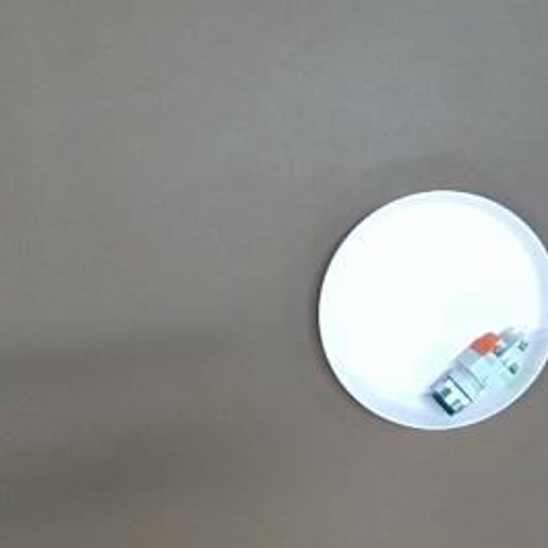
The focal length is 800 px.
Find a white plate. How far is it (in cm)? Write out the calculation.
Position in the image: (443, 267)
Edge pixels: (439, 193), (439, 427)
Apparent size = 427 - 193 = 234 px
Physical size ≈ 18.1 cm
Distance from the camera = focal length * physical size / apparent size = 800 * 18.1 / 234 = 61.9 cm
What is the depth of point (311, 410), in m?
0.645
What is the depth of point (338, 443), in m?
0.649
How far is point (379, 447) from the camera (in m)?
0.648
